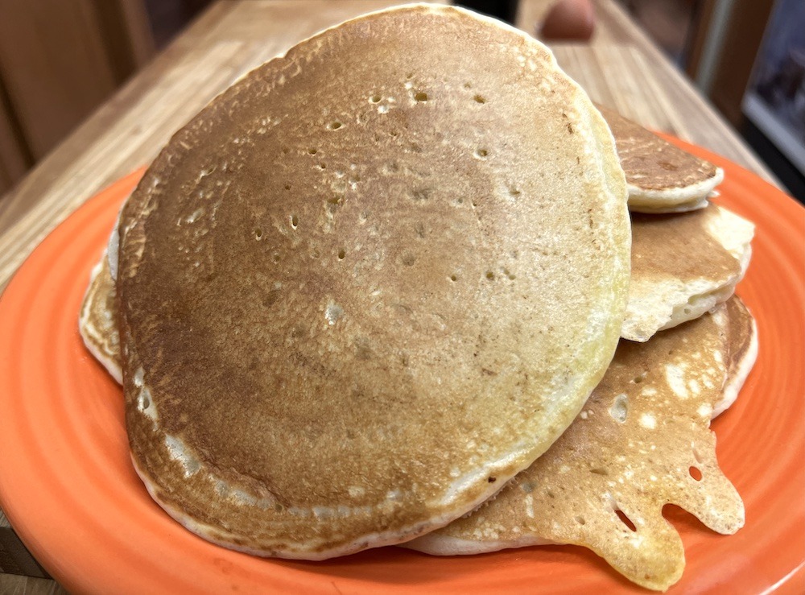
In camera coordinates, the pancake at (683, 266) has a depth of 224 millimeters.
The span of the pancake underside at (369, 284) from edge to edge is 135 millimeters.
